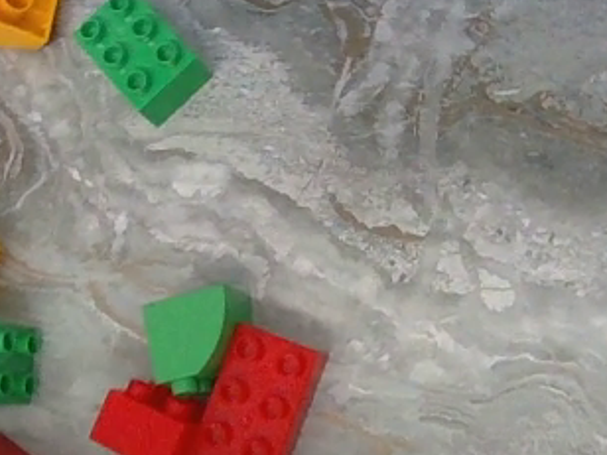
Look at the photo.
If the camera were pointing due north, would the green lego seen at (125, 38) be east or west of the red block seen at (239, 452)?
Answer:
West
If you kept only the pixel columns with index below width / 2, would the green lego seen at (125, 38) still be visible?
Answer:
Yes
